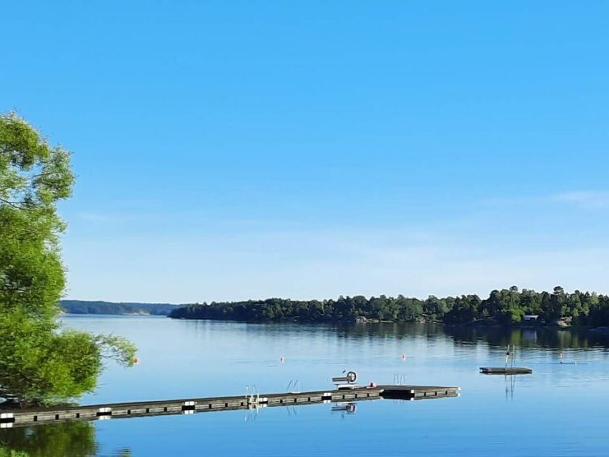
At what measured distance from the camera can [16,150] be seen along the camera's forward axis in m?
36.1

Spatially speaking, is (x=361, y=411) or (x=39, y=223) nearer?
(x=39, y=223)

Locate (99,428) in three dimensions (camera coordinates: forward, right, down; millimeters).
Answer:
(42494, -10778, 10528)

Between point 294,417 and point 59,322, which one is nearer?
point 59,322

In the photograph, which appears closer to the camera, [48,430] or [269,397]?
[48,430]

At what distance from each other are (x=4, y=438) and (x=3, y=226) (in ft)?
31.5

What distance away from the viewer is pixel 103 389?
214 feet

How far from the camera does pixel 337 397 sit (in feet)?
193

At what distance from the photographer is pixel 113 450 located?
36.6m

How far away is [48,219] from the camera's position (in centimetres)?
3676

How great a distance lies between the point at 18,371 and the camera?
1489 inches

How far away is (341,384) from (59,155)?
40300mm

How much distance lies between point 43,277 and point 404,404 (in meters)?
30.8

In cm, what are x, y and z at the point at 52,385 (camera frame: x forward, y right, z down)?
(3781, -1171, 730)

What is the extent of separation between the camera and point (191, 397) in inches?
2407

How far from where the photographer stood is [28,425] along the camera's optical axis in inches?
1585

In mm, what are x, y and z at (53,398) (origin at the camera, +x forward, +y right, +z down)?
(40638, -12519, 8509)

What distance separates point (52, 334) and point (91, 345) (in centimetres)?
189

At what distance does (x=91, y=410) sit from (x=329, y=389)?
90.3 ft

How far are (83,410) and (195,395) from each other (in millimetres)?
18465

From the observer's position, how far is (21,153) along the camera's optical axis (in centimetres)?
3629
